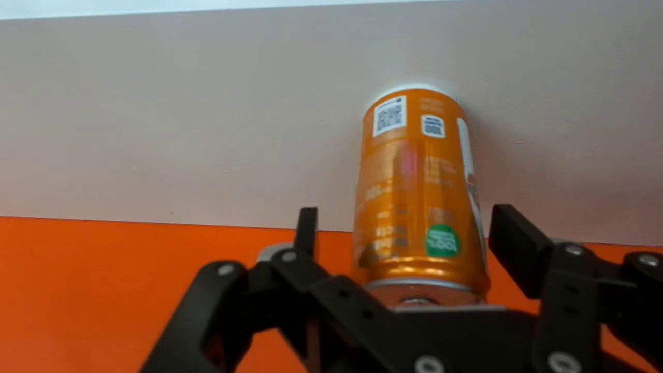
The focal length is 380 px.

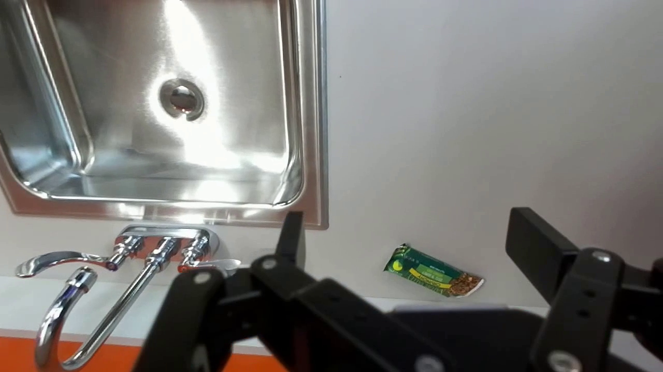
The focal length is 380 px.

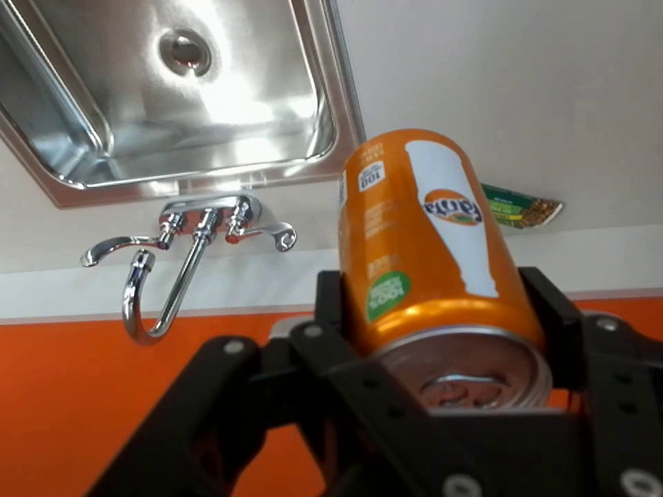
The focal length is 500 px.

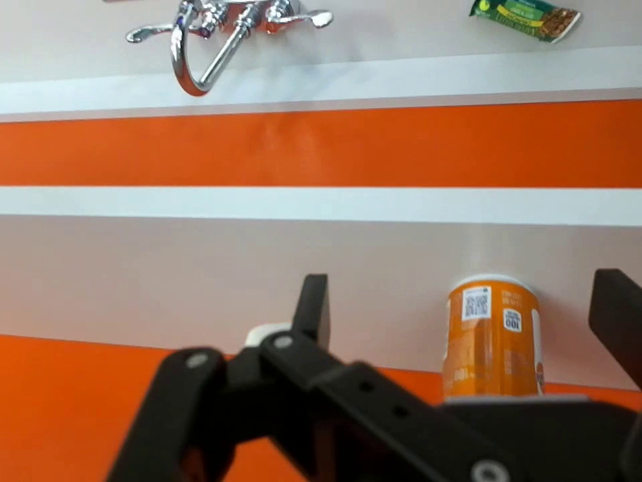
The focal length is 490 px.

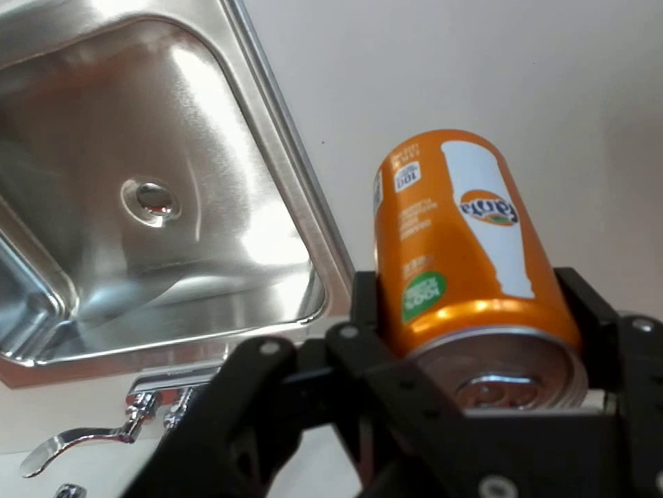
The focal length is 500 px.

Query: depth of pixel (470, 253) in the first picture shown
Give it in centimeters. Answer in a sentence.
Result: Pixel (470, 253) in the first picture shown is at a depth of 14.2 cm.
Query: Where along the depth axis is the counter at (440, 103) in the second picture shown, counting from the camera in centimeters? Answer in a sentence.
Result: From where the picture was taken, the counter at (440, 103) in the second picture shown is about 44.2 cm away.
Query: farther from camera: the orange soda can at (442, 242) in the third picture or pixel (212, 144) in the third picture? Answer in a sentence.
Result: From the camera's viewpoint, the farther of the orange soda can at (442, 242) in the third picture and pixel (212, 144) in the third picture is pixel (212, 144) in the third picture.
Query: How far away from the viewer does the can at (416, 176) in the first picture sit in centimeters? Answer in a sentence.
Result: Relative to the camera, the can at (416, 176) in the first picture sits at a depth of 15.6 cm.
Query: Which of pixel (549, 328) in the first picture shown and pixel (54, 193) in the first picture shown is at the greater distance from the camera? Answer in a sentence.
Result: Between pixel (549, 328) in the first picture shown and pixel (54, 193) in the first picture shown, the object deeper in the scene is pixel (54, 193) in the first picture shown.
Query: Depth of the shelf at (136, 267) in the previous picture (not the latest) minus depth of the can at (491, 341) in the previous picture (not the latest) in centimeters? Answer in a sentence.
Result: How much farther the shelf at (136, 267) in the previous picture (not the latest) is than the can at (491, 341) in the previous picture (not the latest) from the camera: 11.3 cm.
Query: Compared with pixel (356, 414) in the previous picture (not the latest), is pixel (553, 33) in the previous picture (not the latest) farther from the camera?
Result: yes
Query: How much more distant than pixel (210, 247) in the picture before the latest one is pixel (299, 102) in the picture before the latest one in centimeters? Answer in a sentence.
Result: The front-to-back separation from pixel (210, 247) in the picture before the latest one back to pixel (299, 102) in the picture before the latest one is 40.1 cm.
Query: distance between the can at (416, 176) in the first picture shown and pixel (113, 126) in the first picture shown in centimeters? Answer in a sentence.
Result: Taking depth into account, the can at (416, 176) in the first picture shown and pixel (113, 126) in the first picture shown are 19.9 cm apart.
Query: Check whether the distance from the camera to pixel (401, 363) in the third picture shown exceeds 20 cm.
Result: no
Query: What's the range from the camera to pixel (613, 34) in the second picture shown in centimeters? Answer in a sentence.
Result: The picture puts pixel (613, 34) in the second picture shown at a depth of 39.3 cm.
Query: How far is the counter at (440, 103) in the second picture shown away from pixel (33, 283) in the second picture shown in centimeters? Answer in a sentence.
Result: Measured point to point, the counter at (440, 103) in the second picture shown and pixel (33, 283) in the second picture shown are 69.1 cm apart.
